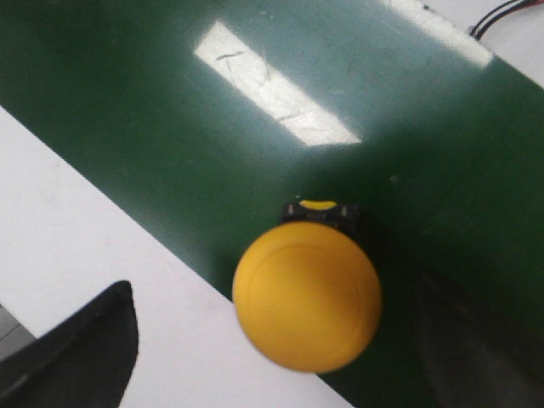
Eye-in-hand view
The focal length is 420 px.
distance between the spot at pixel 172,170 and the spot at pixel 155,163 (centimetres): 0.9
distance between the spot at pixel 244,99 and the spot at pixel 28,146 (centimetres): 18.3
distance between the spot at pixel 352,99 and the spot at pixel 90,67 (centimetres): 12.1
estimated depth of the spot at pixel 352,99 (centimetres): 17.2
the spot at pixel 28,146 camera depth (centimetres): 28.5
camera-to-spot at pixel 155,163 distance (centimetres): 19.3
the spot at pixel 244,99 z-depth (centimetres): 18.2
viewer distance to the spot at pixel 382,305 (centimetres): 17.6
